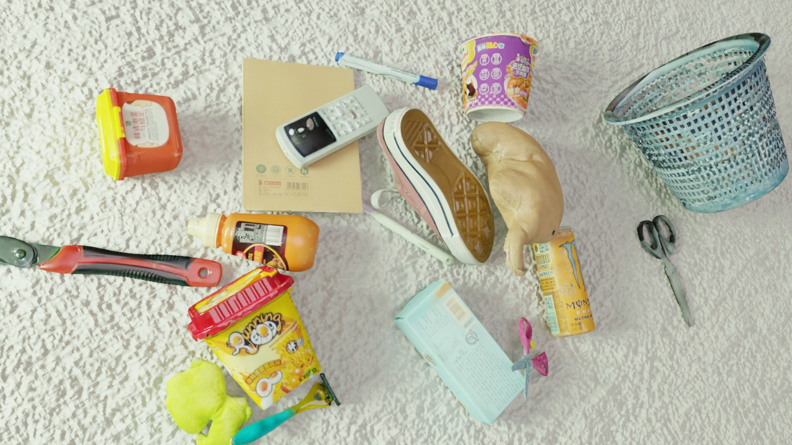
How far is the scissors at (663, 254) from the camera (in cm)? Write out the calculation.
Edge pixels: (648, 219), (690, 326)
Real size across the view ≈ 17.6 cm
Size in the image = √((690 − 648)² + (326 − 219)²) = 115 px
Focal length ≈ 570 px
Depth = focal length × real size / size in the image = 570 × 17.6 / 115 = 87.2 cm
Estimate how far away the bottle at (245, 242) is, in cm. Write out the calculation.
Edge pixels: (186, 227), (317, 246)
Real size across the view ≈ 15.4 cm
Size in the image = √((317 − 186)² + (246 − 227)²) = 132 px
Depth = focal length × real size / size in the image = 570 × 15.4 / 132 = 66.5 cm
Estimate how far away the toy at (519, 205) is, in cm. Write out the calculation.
Edge pixels: (479, 124), (523, 275)
Real size across the view ≈ 20.2 cm
Size in the image = √((523 − 479)² + (275 − 124)²) = 157 px
Depth = focal length × real size / size in the image = 570 × 20.2 / 157 = 73.3 cm
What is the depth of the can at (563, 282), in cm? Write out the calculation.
Edge pixels: (559, 229), (584, 333)
Real size across the view ≈ 14.7 cm
Size in the image = √((584 − 559)² + (333 − 229)²) = 107 px
Depth = focal length × real size / size in the image = 570 × 14.7 / 107 = 78.3 cm
